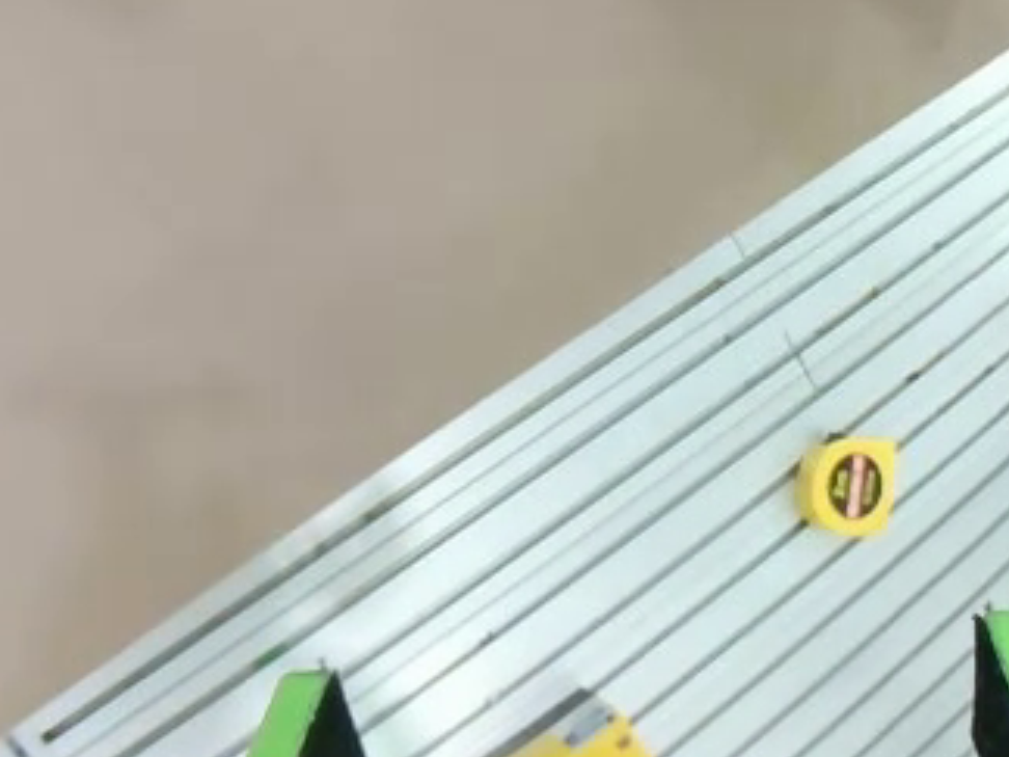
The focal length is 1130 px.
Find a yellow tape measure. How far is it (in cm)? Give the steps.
Position in the image: (848, 481)
Endpoints: (843, 437), (843, 534)
Span in pixels = 534 − 437 = 97 px
Physical span ≈ 5.7 cm
Distance from the camera = focal length × physical span / span in pixels = 1130 × 5.7 / 97 = 66.4 cm
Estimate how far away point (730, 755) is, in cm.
64.6
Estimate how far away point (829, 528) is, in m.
0.651
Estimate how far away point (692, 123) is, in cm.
49.4
